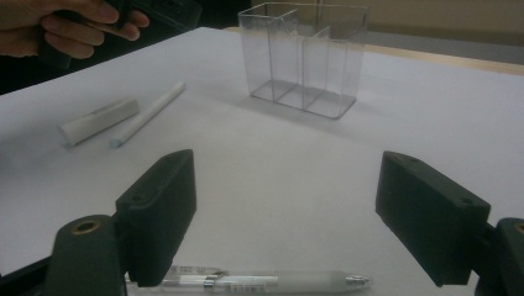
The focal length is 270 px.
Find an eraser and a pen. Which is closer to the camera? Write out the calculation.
Eraser: at (104, 117), depth ≈ 31.7 cm
Pen: at (189, 280), depth ≈ 16.7 cm
Compare the depths: 16.7 < 31.7
Answer: pen
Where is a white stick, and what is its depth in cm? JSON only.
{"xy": [116, 141], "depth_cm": 29.1}
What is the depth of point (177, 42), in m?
0.573
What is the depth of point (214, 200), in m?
0.222
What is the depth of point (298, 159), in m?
0.251
